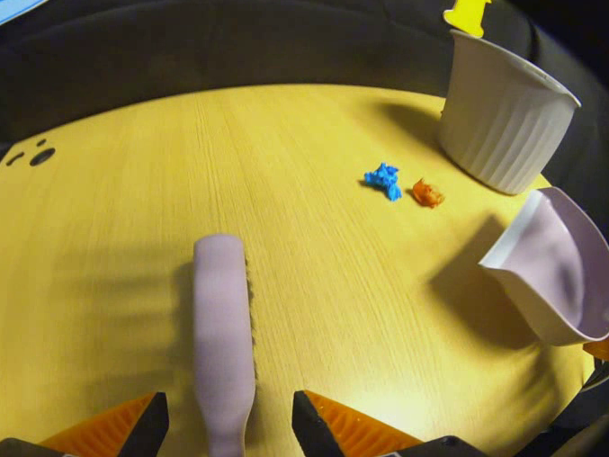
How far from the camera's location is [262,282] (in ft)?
0.71

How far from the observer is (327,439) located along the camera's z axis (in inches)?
3.24

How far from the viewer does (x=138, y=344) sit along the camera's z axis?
16.8 centimetres

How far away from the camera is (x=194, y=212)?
260mm

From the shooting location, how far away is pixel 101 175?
287 millimetres

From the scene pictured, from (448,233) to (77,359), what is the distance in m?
0.37

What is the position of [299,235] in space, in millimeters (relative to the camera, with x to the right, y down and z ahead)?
(-5, 7, 256)

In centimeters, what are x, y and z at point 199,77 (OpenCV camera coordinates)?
(-15.6, -30.7, 41.7)

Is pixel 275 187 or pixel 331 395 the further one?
pixel 275 187

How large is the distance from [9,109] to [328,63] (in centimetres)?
58.6

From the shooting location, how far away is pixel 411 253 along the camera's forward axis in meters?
0.26

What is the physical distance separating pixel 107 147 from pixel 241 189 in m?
0.23

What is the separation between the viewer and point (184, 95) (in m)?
0.44

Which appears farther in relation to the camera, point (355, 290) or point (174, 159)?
point (174, 159)

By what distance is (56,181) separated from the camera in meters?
0.28

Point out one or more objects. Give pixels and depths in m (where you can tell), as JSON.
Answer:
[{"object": "garbage bin", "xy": [502, 114]}, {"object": "small pink broom", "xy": [223, 362]}, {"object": "yellow desktop", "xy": [115, 236], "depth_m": 0.229}, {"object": "dustpan", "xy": [556, 267]}]

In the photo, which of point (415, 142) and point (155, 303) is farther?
point (415, 142)

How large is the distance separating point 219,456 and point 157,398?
0.156 ft
